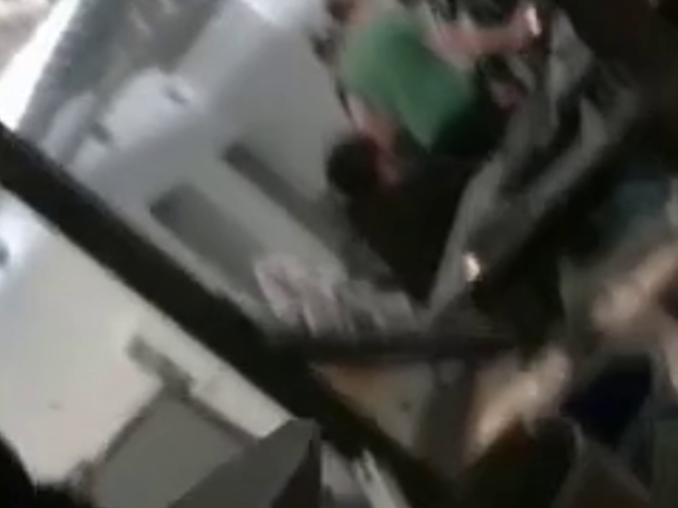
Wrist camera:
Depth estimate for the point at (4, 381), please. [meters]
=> roughly 4.214 m
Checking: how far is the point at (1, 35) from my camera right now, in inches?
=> roughly 159.0 in
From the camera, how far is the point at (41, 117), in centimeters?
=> roughly 431.1 cm
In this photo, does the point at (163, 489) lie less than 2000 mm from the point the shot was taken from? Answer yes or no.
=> no
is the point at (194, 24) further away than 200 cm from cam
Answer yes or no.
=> yes
